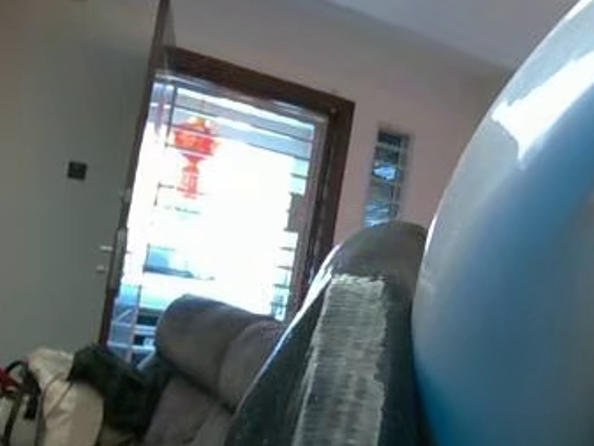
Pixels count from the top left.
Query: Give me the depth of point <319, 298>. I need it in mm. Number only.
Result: 69
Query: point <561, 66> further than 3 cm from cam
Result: Yes
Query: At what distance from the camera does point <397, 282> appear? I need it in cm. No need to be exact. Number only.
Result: 7
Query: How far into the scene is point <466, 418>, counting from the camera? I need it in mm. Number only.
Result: 60
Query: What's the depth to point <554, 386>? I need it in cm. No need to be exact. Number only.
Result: 6
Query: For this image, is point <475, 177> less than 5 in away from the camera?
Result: Yes
